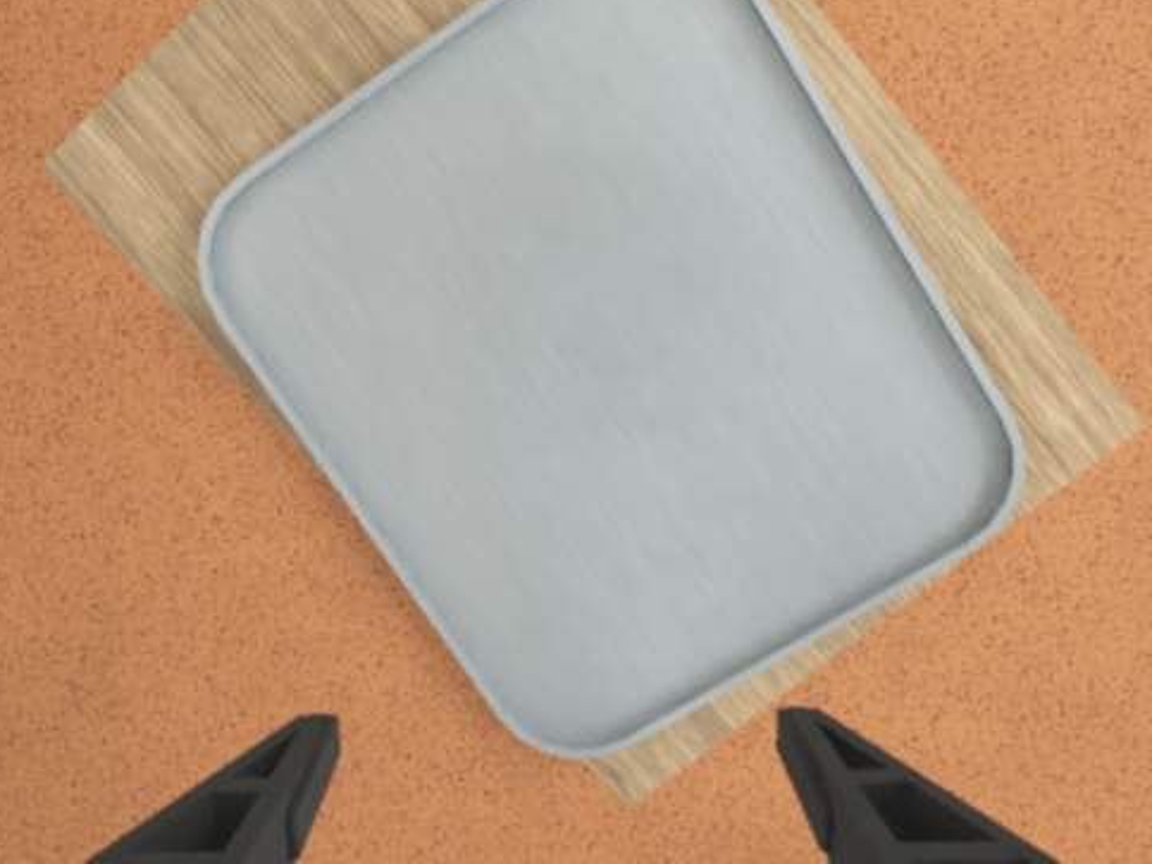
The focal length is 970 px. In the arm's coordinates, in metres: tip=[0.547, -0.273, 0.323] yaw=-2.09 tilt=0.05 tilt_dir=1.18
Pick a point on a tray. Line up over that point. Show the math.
Tray: pixel (614, 344)
Going straight down, the gripper lands at: (582, 374)
Error right in the picture ≈ 0.014 m
Error up in the picture ≈ 0.012 m
Picture right, in the arm's axes = (cos(yaw), sin(yaw)) = (cos(-2.09), sin(-2.09)) = (-0.496, -0.868)
Picture up, in the arm's axes = (-sin(yaw), cos(yaw)) = (0.868, -0.496)
Move = error right × picture right + error up × picture up = 0.014 × (-0.496, -0.868) + 0.012 × (0.868, -0.496) = (0.003, -0.018) m
Goal = tip + move = (0.547, -0.273) + (0.003, -0.018) = (0.550, -0.291) m
Length of the move = √(0.003² + (-0.018)²) = 0.018 m
Lined up before the move (within 0.02 m)? 0.018 < 0.02, so yes
